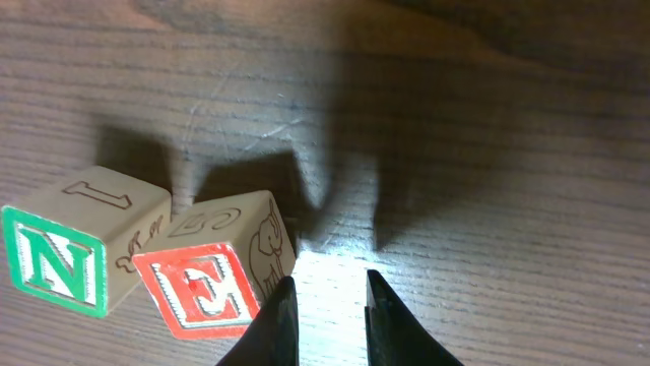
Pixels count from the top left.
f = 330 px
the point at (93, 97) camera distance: 0.102 metres
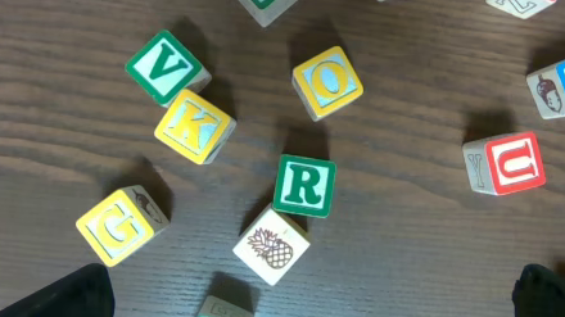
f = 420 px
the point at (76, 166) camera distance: 0.252 metres
